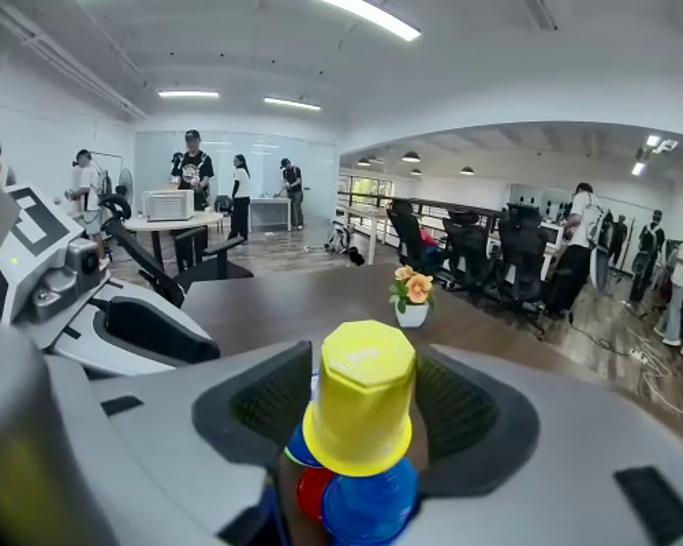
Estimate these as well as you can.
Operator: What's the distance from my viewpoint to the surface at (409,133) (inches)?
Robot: 114.0
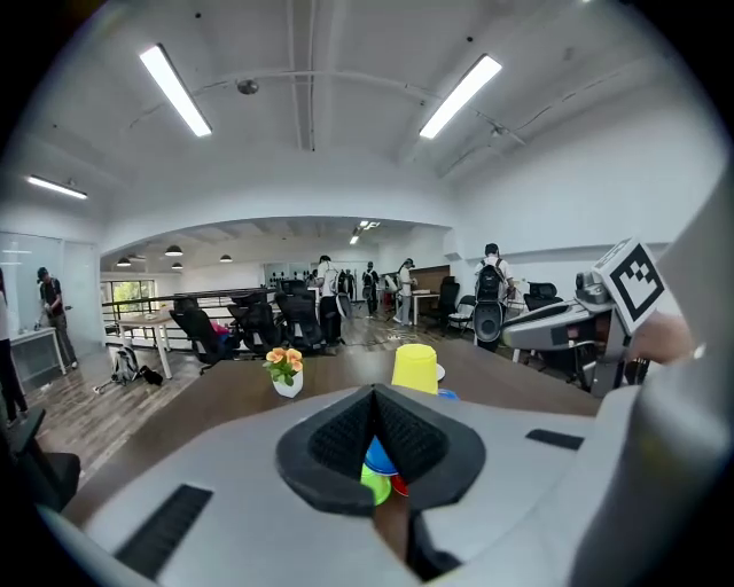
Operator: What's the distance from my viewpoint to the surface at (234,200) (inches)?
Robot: 82.1
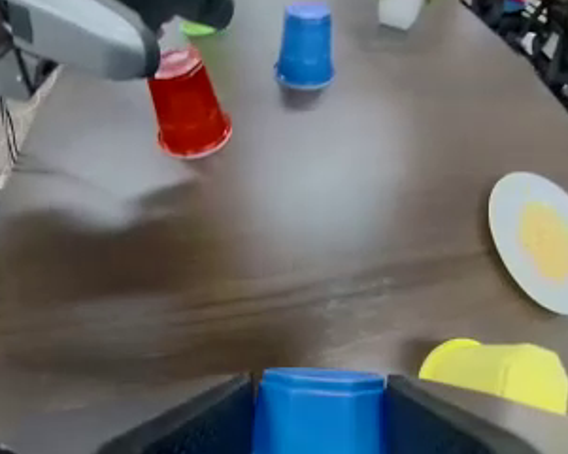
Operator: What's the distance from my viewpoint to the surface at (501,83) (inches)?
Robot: 13.4
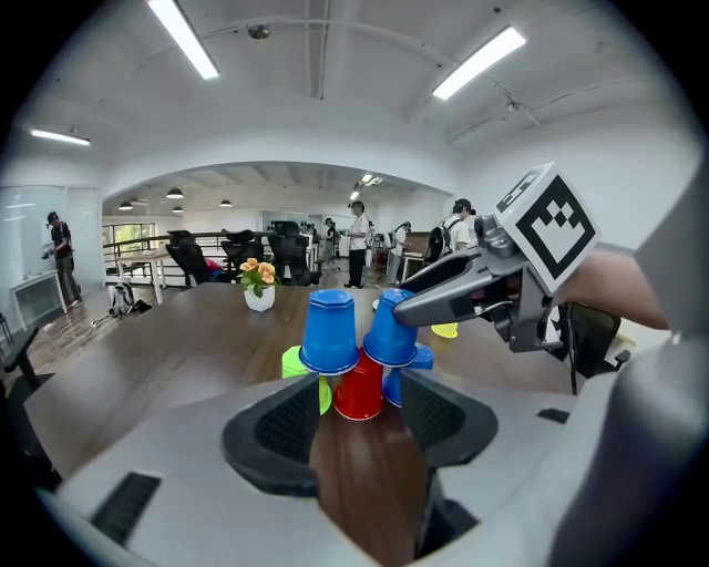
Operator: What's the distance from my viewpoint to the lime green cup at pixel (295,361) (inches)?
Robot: 6.9
